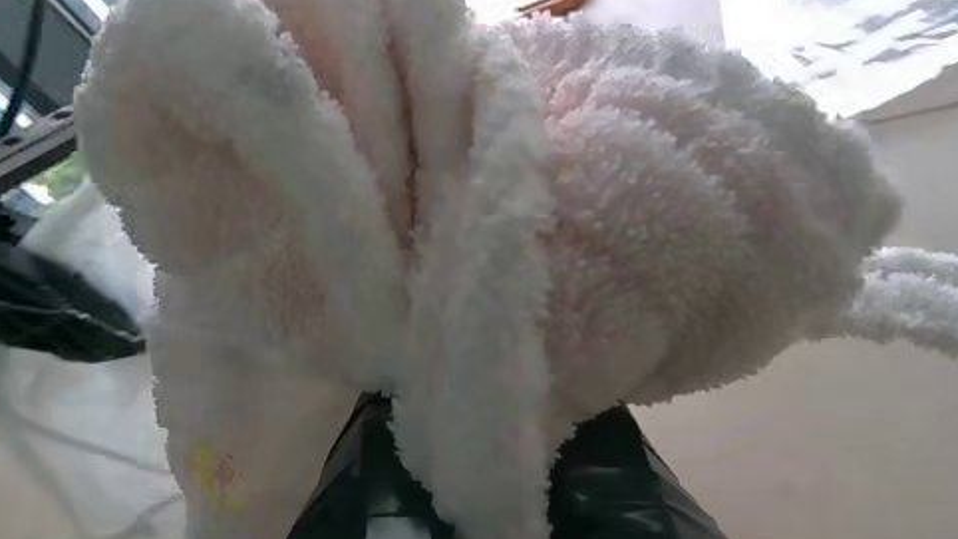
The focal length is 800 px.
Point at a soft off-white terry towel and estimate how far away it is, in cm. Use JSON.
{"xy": [513, 229], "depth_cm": 6.1}
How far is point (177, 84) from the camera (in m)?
0.072
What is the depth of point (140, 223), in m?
0.084
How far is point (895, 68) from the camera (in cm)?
20.9
